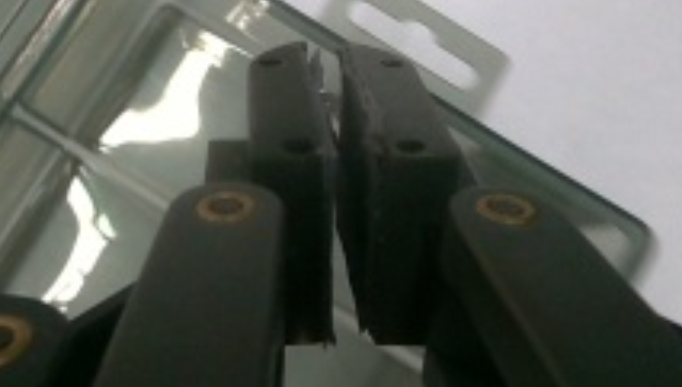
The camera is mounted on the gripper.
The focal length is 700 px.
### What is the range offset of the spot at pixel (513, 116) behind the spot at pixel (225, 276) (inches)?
4.9

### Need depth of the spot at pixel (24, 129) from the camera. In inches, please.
6.8

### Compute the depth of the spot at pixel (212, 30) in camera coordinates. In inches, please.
7.2

